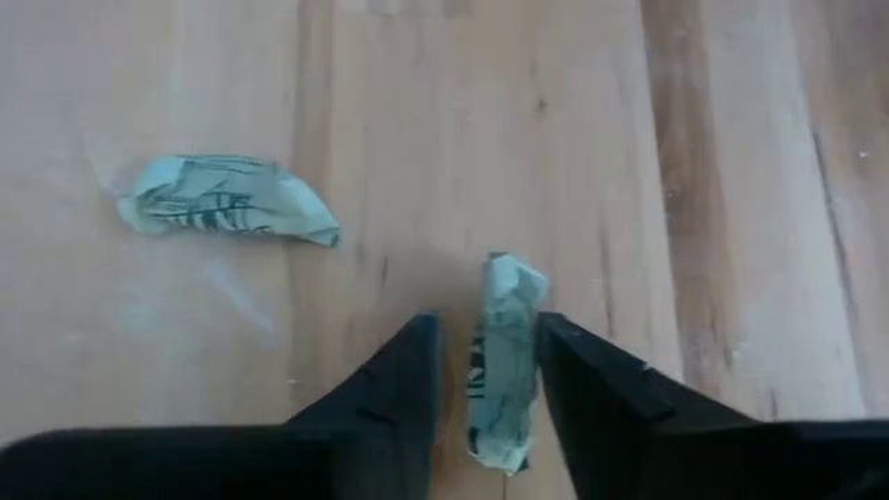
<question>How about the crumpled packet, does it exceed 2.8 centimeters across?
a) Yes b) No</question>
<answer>b) No</answer>
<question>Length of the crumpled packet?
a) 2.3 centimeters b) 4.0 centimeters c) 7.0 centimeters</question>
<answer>b) 4.0 centimeters</answer>
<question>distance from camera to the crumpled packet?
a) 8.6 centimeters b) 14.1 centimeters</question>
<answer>a) 8.6 centimeters</answer>
